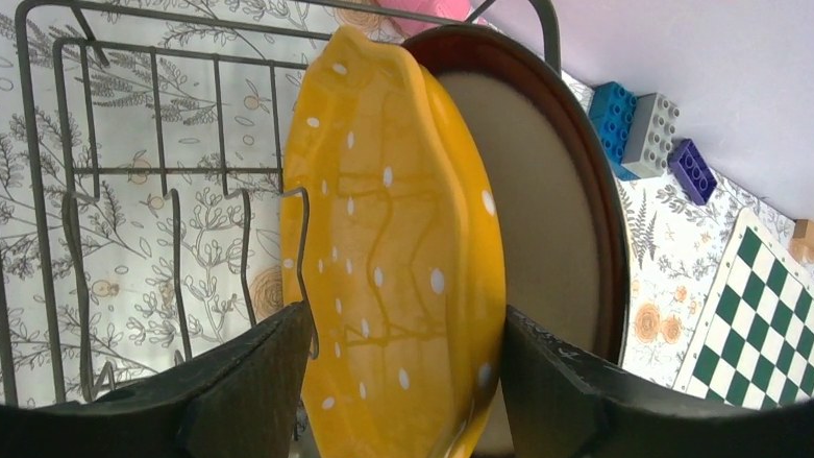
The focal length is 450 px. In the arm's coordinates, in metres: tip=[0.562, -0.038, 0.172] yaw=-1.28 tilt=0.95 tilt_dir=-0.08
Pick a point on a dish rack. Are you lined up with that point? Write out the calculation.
Dish rack: at (81, 47)
Where the gripper would land if lowered vertically: (397, 311)
Offset right in the image ≈ -0.111 m
Offset up in the image ≈ 0.126 m
Image right, in the arm's axes = (cos(yaw), sin(yaw)) = (cos(-1.28), sin(-1.28)) = (0.287, -0.958)
Image up, in the arm's axes = (-sin(yaw), cos(yaw)) = (0.958, 0.287)
Move = offset right * image right + offset up * image up = -0.111 * (0.287, -0.958) + 0.126 * (0.958, 0.287) = (0.089, 0.143) m
Goal = tip + move = (0.562, -0.038) + (0.089, 0.143) = (0.651, 0.105) m
Length of the move = sqrt(0.089^2 + 0.143^2) = 0.168 m
Lined up (within 0.02 m)? 0.168 >= 0.02, so no
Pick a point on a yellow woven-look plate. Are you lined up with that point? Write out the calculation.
Yellow woven-look plate: at (403, 252)
Where the gripper would land if lowered vertically: (397, 311)
Offset right in the image ≈ 0.002 m
Offset up in the image ≈ 0.019 m
Image right, in the arm's axes = (cos(yaw), sin(yaw)) = (cos(-1.28), sin(-1.28)) = (0.287, -0.958)
Image up, in the arm's axes = (-sin(yaw), cos(yaw)) = (0.958, 0.287)
Move = offset right * image right + offset up * image up = 0.002 * (0.287, -0.958) + 0.019 * (0.958, 0.287) = (0.019, 0.004) m
Goal = tip + move = (0.562, -0.038) + (0.019, 0.004) = (0.581, -0.034) m
Length of the move = sqrt(0.019^2 + 0.004^2) = 0.019 m
Lined up (within 0.02 m)? 0.019 < 0.02, so yes
